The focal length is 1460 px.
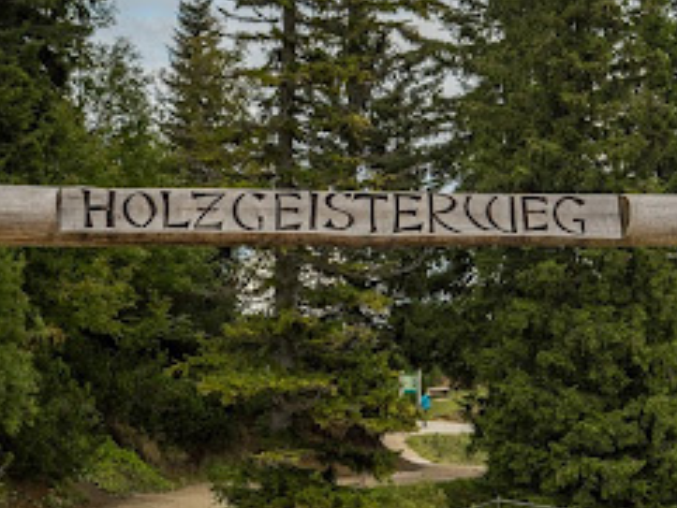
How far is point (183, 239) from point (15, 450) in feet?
68.4

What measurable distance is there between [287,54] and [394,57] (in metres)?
17.7

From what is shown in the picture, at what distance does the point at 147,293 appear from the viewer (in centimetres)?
3937

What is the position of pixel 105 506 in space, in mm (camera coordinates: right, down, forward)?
(-5161, 5598, 32169)

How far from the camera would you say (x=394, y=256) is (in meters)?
31.5

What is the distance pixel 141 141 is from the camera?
40.6m

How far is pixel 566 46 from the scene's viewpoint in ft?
84.7

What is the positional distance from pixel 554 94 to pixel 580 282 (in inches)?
135

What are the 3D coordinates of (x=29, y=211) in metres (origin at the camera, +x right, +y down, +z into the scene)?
(-2.14, -0.29, 10.07)

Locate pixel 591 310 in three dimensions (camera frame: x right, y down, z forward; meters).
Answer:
(4.17, 0.93, 24.06)

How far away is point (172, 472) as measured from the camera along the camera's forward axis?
38.1 meters

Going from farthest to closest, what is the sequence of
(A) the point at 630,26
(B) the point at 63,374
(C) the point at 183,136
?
(C) the point at 183,136, (B) the point at 63,374, (A) the point at 630,26

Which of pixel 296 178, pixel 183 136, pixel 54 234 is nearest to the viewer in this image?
pixel 54 234

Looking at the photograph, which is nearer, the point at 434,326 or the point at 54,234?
the point at 54,234

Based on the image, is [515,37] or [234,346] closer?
[234,346]

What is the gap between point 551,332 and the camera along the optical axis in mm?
24468

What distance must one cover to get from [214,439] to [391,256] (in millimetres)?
10522

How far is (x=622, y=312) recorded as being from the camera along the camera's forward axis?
79.5 ft

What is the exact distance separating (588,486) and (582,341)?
7.78 ft

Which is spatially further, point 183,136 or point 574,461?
point 183,136

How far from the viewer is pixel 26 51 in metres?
30.4

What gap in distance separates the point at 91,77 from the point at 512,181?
21062 mm

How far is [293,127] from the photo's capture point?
21797 millimetres
